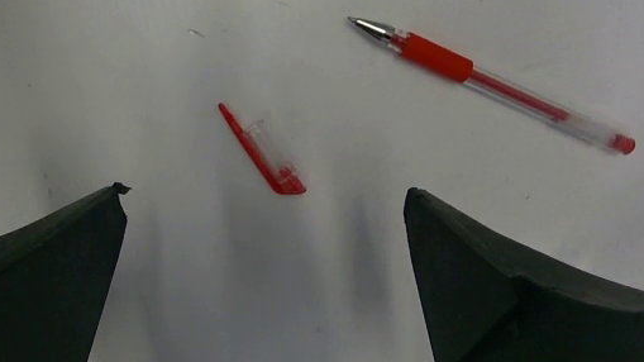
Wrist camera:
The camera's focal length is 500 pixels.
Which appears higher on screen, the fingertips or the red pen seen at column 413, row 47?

The red pen seen at column 413, row 47 is higher in the frame.

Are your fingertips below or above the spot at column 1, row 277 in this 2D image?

The fingertips appear above the spot at column 1, row 277 in the 2D image.

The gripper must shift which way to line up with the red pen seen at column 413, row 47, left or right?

Right, no doubt.

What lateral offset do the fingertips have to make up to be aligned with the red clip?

That's 0.5 centimeters right.

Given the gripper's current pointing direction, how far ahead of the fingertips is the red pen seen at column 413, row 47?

Approximately 7.3 centimeters.

